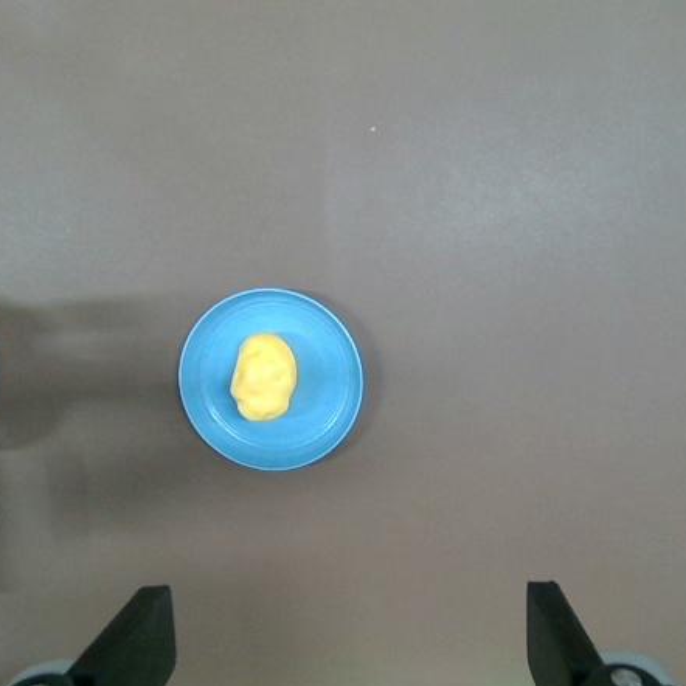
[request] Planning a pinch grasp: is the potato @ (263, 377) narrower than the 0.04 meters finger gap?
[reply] no
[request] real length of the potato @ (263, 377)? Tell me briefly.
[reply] Measured end to end, the potato @ (263, 377) is approximately 0.092 meters.
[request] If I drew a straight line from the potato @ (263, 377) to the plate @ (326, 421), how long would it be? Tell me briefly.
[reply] The straight-line distance between the potato @ (263, 377) and the plate @ (326, 421) is 0.095 meters.
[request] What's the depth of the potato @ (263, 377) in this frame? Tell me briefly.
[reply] From the viewpoint of this photo, the potato @ (263, 377) is 0.606 meters away.
